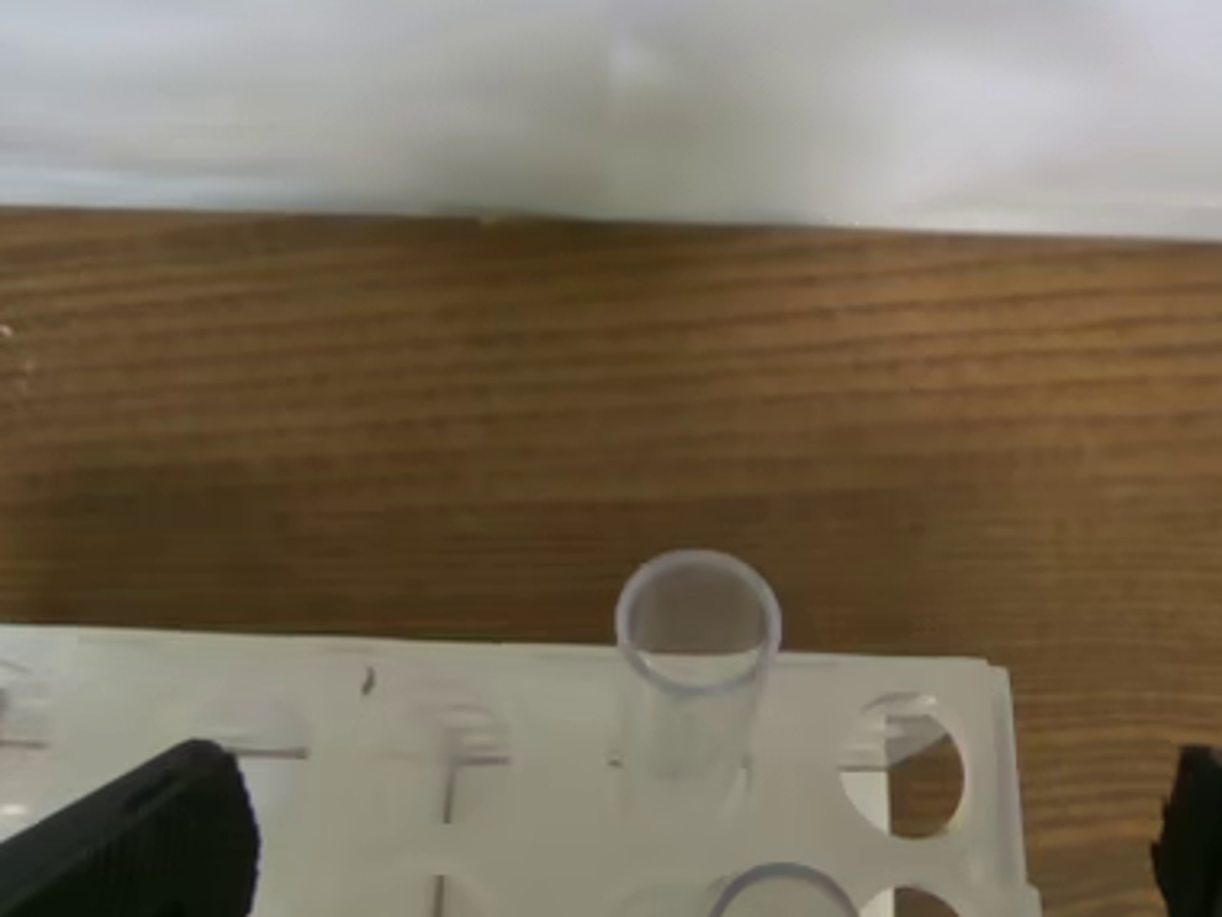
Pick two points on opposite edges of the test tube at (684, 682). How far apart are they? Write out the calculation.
True span ≈ 1.9 cm
Endpoints: (625, 682), (763, 682)
Span in pixels = 763 - 625 = 138 px
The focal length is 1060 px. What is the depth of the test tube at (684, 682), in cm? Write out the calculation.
Depth = focal length * true span / span in pixels = 1060 * 1.9 / 138 = 14.6 cm
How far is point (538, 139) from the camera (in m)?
0.253
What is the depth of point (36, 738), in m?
0.136
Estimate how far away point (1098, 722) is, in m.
0.237
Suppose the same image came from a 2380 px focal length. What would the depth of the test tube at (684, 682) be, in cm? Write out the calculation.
Depth = focal length * true span / span in pixels = 2380 * 1.9 / 138 = 32.8 cm
